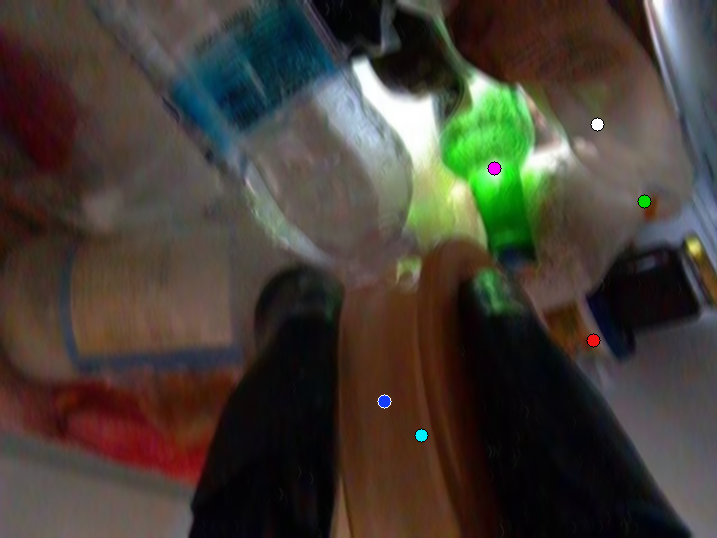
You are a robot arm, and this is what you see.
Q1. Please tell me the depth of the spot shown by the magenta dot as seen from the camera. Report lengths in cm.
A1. 32.6 centimeters

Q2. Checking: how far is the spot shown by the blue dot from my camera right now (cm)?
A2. 7.3 centimeters

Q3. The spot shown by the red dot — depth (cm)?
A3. 36.2 centimeters

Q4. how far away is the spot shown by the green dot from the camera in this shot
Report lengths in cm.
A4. 32.2 centimeters

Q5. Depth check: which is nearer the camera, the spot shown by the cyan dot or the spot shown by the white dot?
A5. The spot shown by the cyan dot

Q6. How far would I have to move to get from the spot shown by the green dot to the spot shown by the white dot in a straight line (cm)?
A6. 8.0 centimeters

